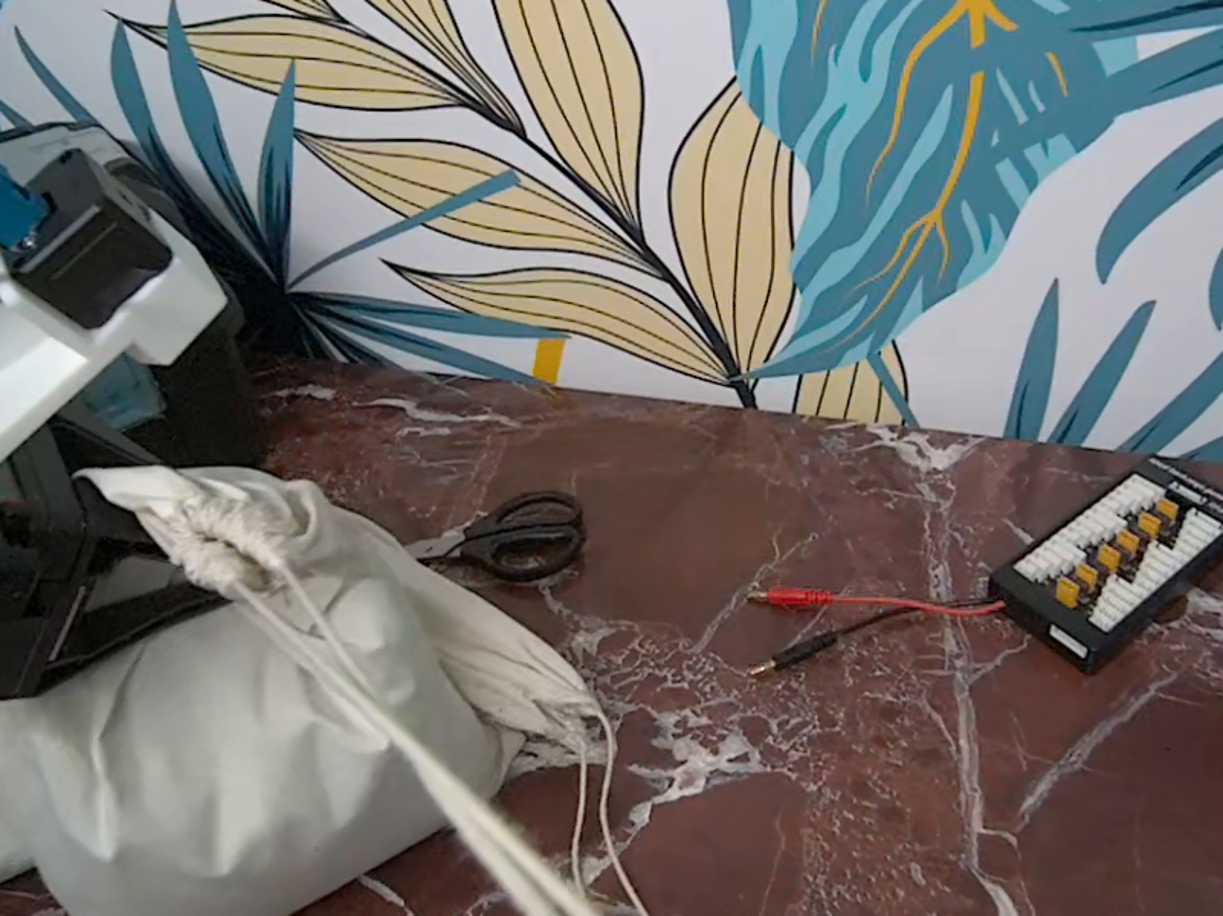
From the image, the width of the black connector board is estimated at 6.7 cm.
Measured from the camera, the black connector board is 54.6 cm away.
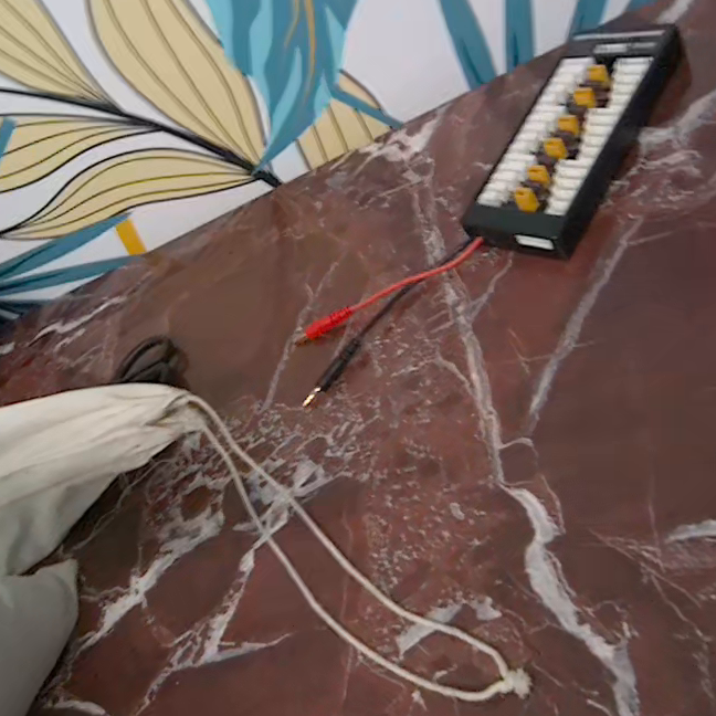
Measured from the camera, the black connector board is 40.8 cm away.
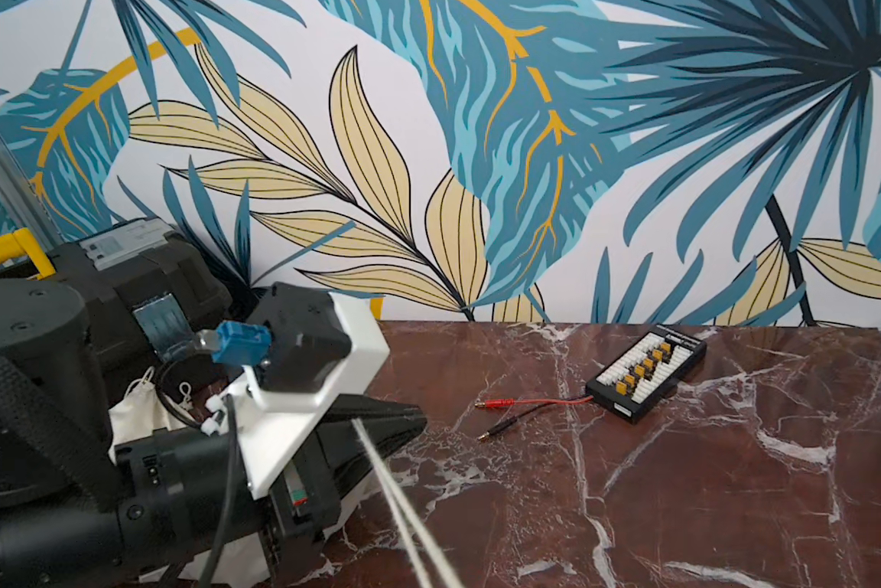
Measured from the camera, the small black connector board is 58.6 cm away.
